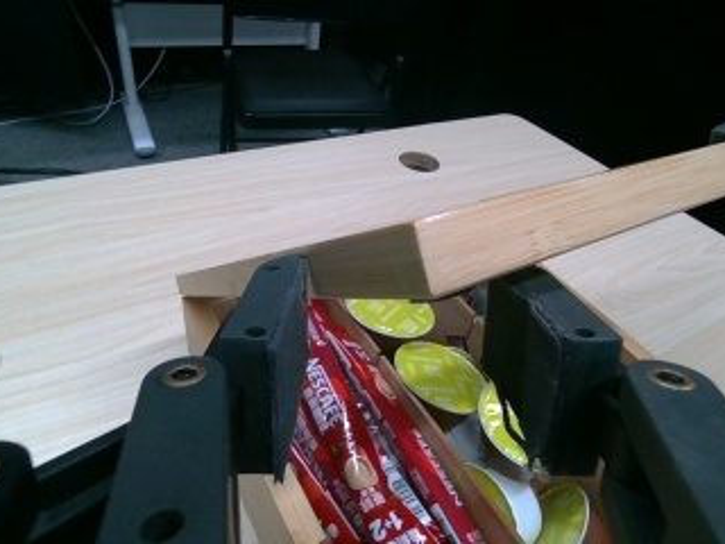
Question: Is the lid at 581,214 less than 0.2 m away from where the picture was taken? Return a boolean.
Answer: true

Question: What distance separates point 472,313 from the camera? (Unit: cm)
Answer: approximately 29.3 cm

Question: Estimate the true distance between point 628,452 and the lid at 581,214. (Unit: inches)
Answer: approximately 1.7 in

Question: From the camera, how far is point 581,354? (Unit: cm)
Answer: approximately 6.9 cm

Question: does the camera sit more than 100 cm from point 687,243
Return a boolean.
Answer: false

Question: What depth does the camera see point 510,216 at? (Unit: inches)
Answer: approximately 3.2 in

